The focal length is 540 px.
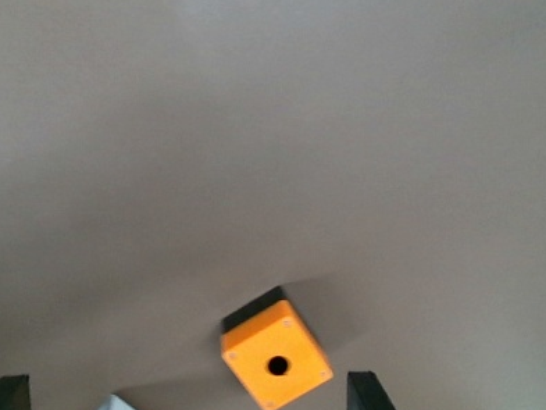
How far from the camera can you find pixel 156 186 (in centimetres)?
49.7

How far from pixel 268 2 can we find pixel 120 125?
6.71 inches

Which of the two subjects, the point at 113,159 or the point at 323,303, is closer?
the point at 113,159

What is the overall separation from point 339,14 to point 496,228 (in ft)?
0.86

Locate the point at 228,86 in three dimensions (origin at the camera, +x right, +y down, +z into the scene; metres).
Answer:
(-0.040, -0.106, 0.475)

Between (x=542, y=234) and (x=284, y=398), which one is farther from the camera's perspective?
(x=542, y=234)

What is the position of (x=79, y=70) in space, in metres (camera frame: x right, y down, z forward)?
(-0.170, -0.119, 0.456)

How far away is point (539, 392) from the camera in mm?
619

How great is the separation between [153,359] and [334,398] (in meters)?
0.20

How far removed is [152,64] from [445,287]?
362 mm

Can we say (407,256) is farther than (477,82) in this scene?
Yes

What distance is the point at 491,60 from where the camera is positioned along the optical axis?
1.624ft

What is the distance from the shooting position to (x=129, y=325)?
539 millimetres

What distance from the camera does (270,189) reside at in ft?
1.68

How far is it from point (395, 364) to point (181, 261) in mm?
254

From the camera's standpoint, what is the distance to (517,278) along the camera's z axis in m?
0.57

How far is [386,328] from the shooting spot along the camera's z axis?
0.57 metres

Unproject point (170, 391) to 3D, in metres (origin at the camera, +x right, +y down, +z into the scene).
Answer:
(-0.109, 0.197, 0.567)

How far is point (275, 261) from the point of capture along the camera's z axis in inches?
21.05

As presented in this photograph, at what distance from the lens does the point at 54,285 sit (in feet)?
1.70

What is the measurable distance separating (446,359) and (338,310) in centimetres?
13.4
